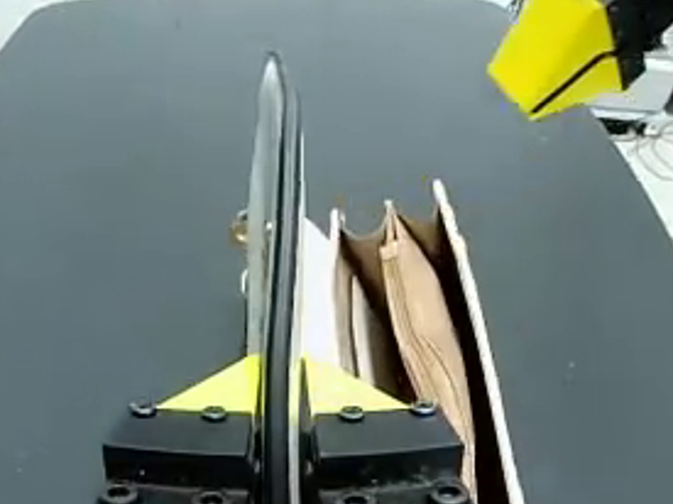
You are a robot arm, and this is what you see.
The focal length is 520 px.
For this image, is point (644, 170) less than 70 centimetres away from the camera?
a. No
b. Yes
a
